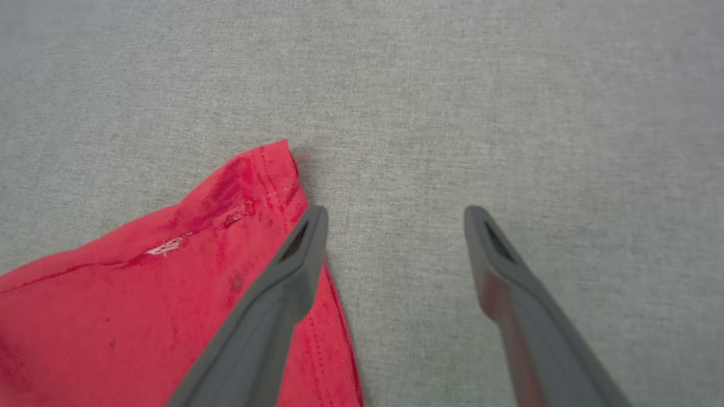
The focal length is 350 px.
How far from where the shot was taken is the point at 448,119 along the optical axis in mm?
173

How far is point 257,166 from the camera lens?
0.571 feet

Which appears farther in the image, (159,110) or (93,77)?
(93,77)

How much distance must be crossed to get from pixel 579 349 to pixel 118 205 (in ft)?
0.74

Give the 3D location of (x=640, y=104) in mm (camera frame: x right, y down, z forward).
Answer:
(138, -49, 155)

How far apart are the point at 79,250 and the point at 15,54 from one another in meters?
0.21

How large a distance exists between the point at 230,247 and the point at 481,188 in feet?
0.40

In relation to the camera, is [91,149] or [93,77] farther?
[93,77]

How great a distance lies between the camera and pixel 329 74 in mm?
198

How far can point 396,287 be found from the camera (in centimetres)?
15.4

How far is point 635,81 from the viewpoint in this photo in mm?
159

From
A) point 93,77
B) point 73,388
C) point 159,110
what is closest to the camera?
point 73,388

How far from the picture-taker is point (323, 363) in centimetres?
15.0

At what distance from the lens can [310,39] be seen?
21.1 centimetres

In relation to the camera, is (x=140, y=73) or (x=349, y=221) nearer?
(x=349, y=221)

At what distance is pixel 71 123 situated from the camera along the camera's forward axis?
0.23 metres

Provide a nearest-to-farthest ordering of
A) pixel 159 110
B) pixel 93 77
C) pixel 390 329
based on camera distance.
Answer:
pixel 390 329 → pixel 159 110 → pixel 93 77

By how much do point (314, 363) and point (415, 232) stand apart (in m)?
0.07

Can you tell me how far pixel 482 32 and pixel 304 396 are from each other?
206 mm

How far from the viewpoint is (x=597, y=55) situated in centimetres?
16.8

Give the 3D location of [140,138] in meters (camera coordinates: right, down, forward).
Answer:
(-0.132, -0.039, 0.212)

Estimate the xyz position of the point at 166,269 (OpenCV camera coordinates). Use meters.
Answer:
(-0.096, 0.032, 0.176)

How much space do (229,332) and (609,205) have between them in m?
0.16
